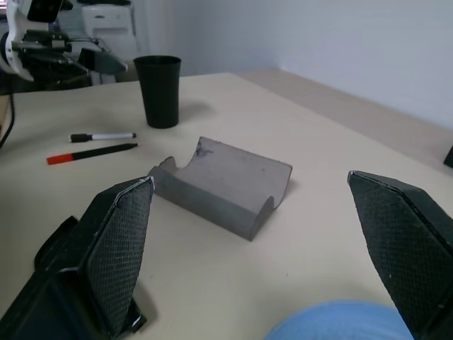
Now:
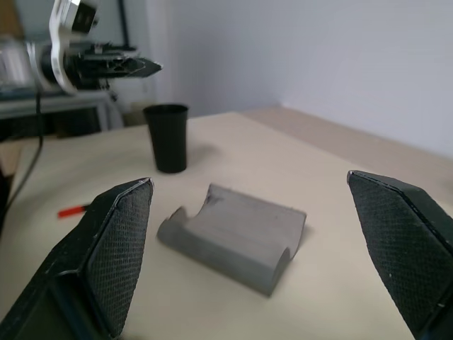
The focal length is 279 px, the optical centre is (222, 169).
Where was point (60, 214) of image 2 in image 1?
[49, 161]
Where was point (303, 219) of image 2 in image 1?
[289, 172]
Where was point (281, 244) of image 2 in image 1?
[265, 193]
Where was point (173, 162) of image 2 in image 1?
[164, 117]
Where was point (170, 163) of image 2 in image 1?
[161, 117]
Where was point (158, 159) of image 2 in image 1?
[149, 113]
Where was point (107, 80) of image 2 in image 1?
moved
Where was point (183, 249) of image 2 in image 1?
[170, 195]
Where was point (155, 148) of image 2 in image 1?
[145, 100]
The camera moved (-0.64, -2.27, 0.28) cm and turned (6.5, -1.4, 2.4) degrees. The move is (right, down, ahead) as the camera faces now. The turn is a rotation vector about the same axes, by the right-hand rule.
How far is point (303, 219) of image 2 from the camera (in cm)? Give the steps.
Match in image 1: (289, 172)
Lens distortion: small
Without the rotation = (289, 172) rotated by (-6.5, 1.4, -2.4) degrees = (298, 201)
Shift in y = 201 - 219 = -18 px
Pixels from centre = 201 - 169 = 32 px
Depth = (focal length × move down - pixels from centre × move ahead) / shift = (279 × (-2.27) - 32 × 0.28) / (-18) = (-633.33 - 8.96) / (-18) = -642.29 / (-18) = 35.7 cm
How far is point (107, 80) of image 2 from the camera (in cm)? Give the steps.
Match in image 1: it moved, so can't triangulate
Depth by eye ≈ 38.5 cm
